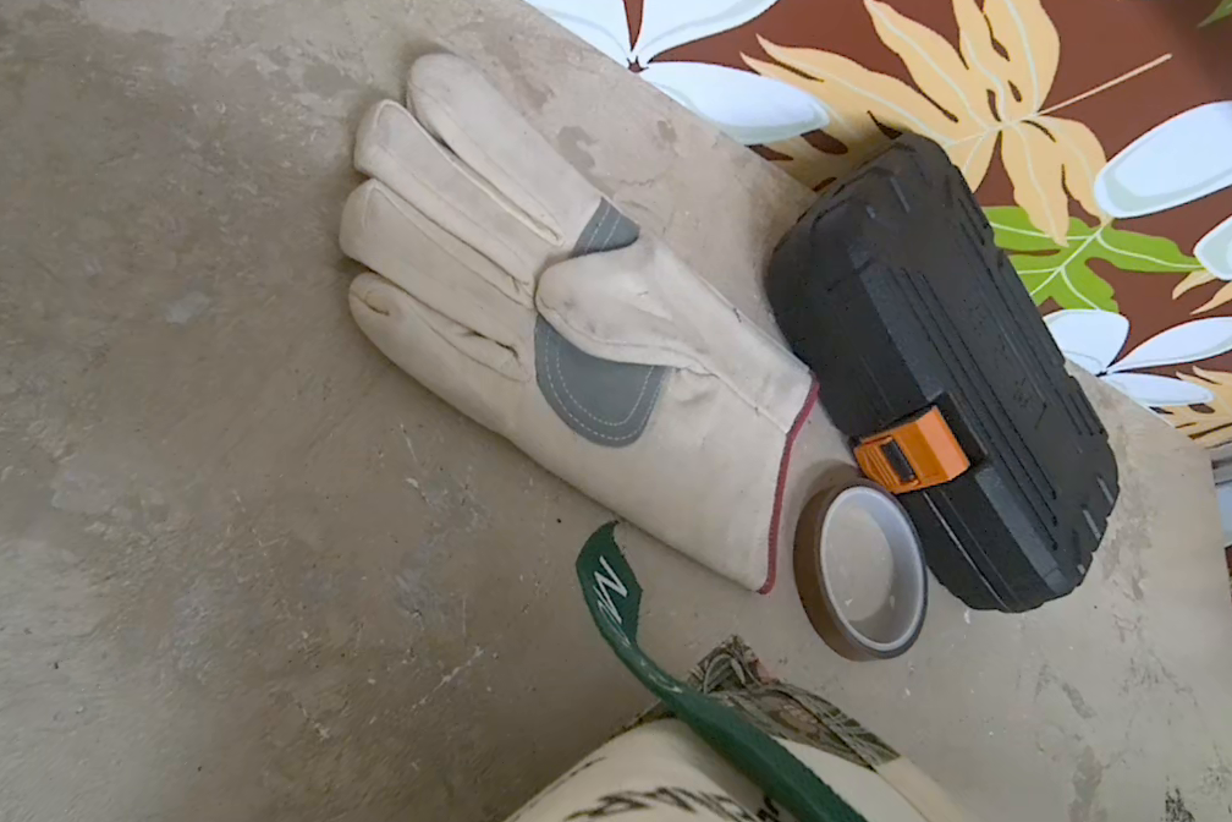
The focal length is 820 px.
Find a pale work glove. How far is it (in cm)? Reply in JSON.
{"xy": [556, 324], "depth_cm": 35.2}
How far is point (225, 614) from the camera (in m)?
0.27
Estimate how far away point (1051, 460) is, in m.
0.46
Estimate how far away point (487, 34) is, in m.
0.38
